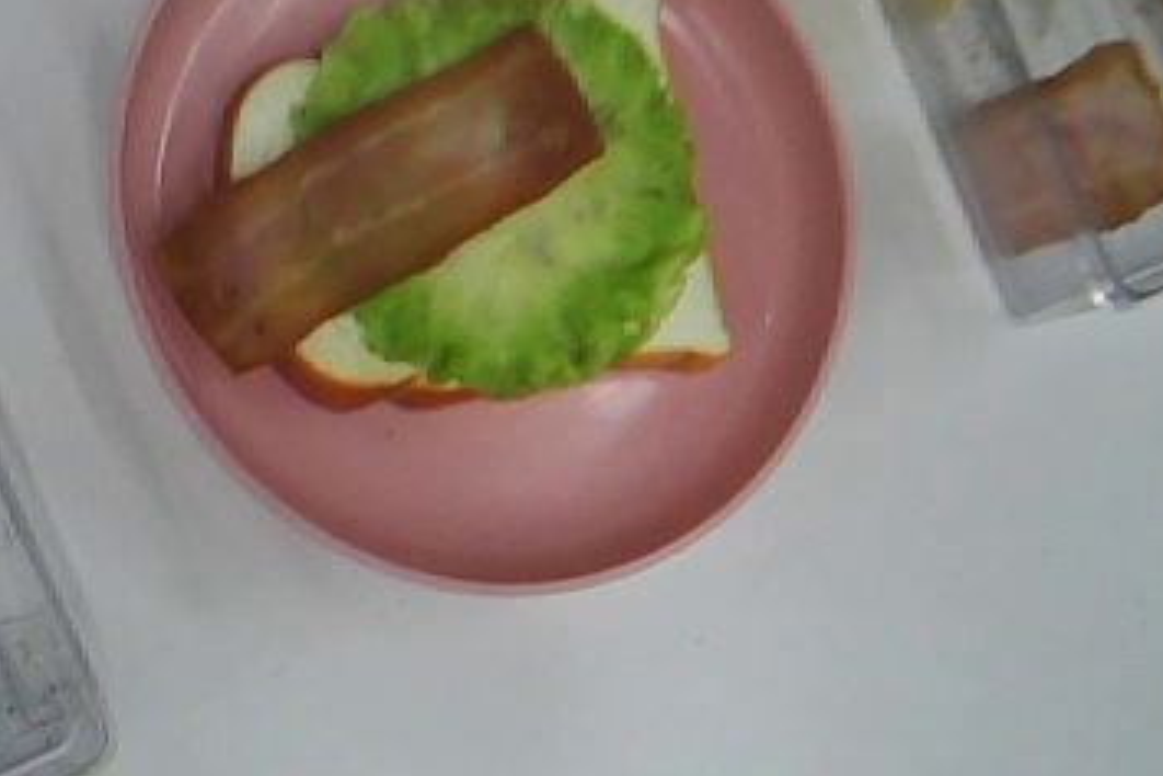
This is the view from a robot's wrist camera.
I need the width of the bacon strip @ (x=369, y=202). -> Approx. 4cm.
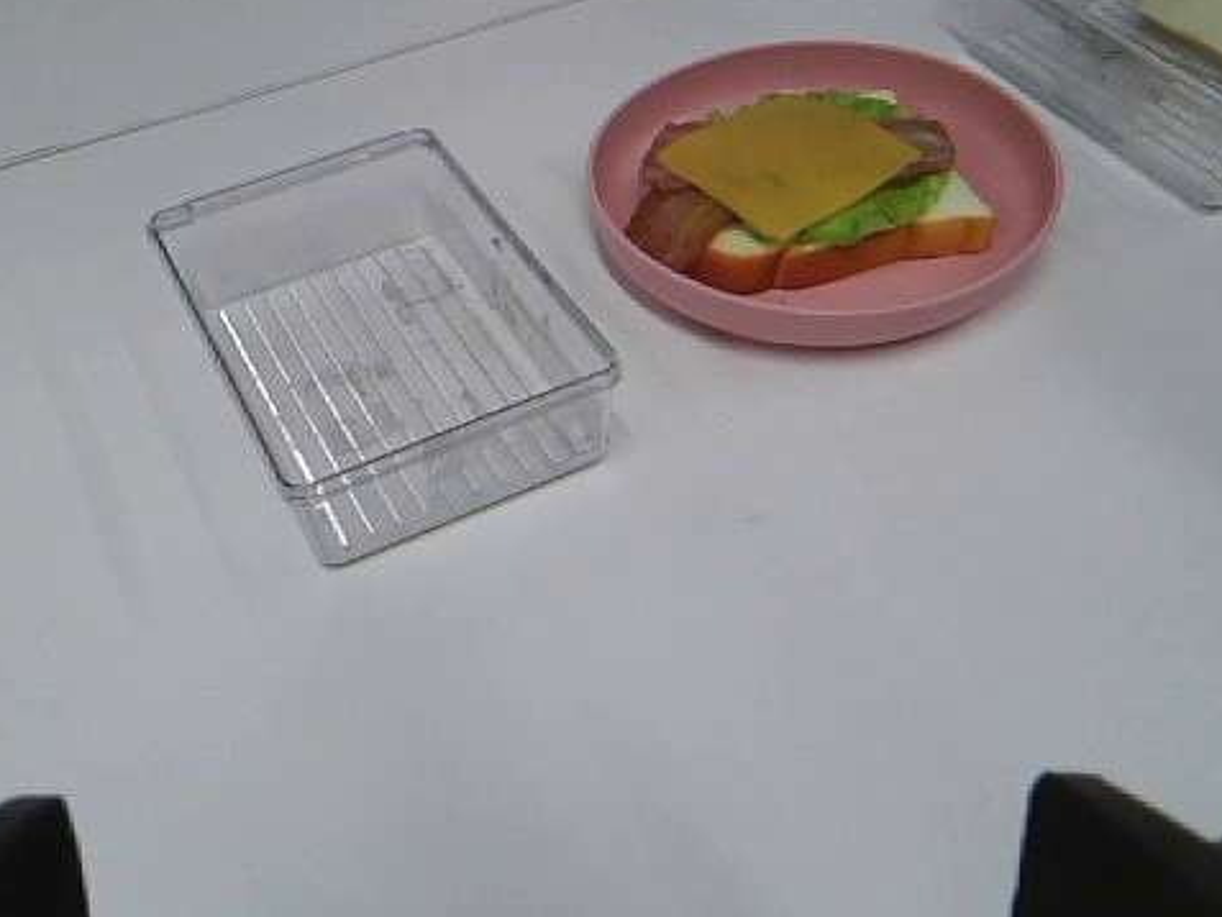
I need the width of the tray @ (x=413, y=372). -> Approx. 14cm.
